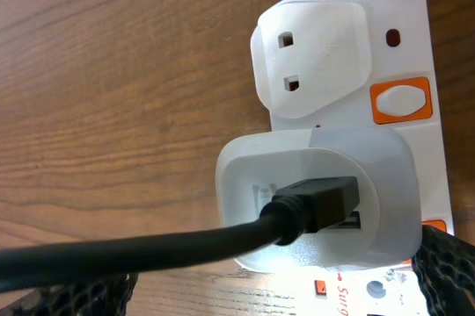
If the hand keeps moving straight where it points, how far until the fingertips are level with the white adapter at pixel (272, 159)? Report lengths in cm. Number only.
1.0

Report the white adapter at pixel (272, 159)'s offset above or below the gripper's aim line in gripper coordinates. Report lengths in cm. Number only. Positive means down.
-3.3

